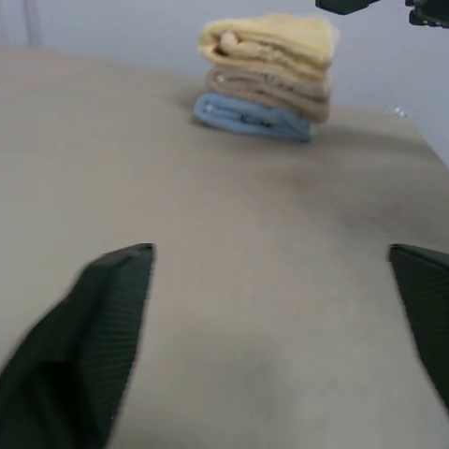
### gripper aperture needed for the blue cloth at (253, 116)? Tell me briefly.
The blue cloth at (253, 116): about 3.8cm.

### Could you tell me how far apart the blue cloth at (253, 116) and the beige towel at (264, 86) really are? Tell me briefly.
Around 3.5cm.

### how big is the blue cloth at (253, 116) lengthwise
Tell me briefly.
Maybe 14.1cm.

